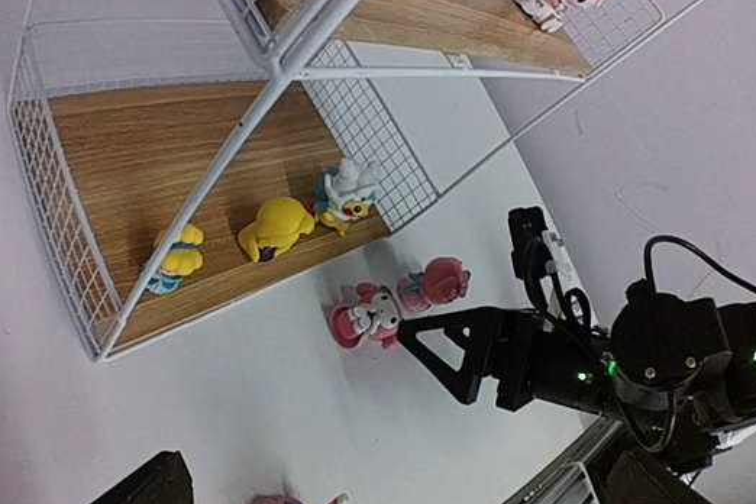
**Does a leftward nudge carry the yellow toy at (186,259) toward the centre or away from the centre of the image?**
away from the centre

**Is the sign of range_to(the yellow toy at (186,259)) minus range_to(the pink toy at (442,281)) negative or positive?**
negative

**Turn the picture a quarter turn counterclockwise: would the pink toy at (442,281) be above or below the yellow toy at (186,259)?**
above

**For an observer way out past the pink toy at (442,281) and the yellow toy at (186,259), facing the camera, which would be the foreground object, the yellow toy at (186,259) or the pink toy at (442,281)?**
the pink toy

